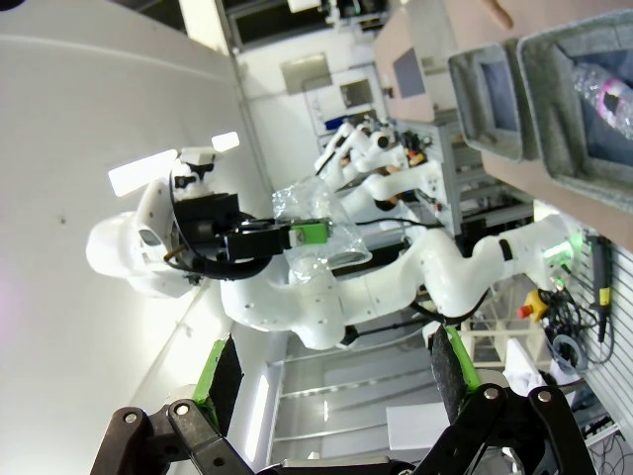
The estimated depth of the spot at pixel (292, 99) from the camera is 594 centimeters.
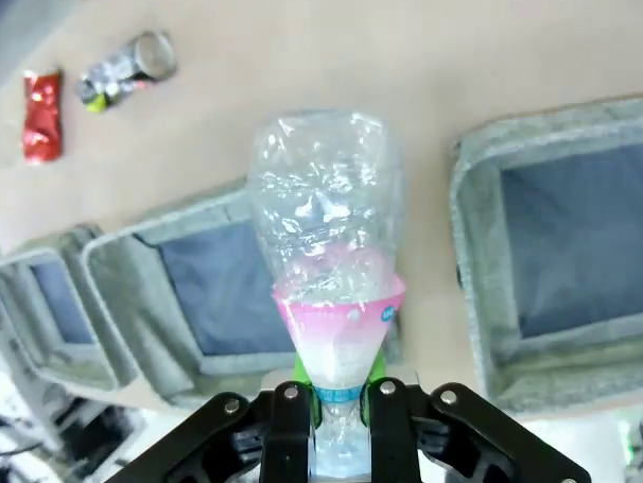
The estimated depth of the spot at pixel (225, 297) from the camera is 42 centimeters.
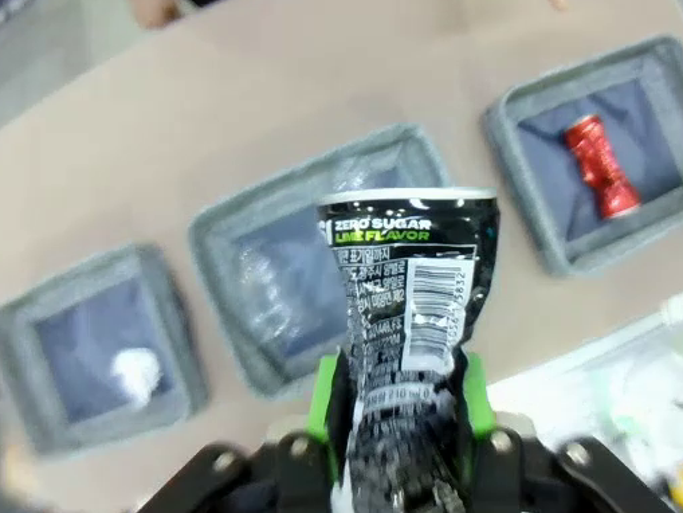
The estimated depth of the spot at pixel (588, 207) from the camera is 55 centimeters.
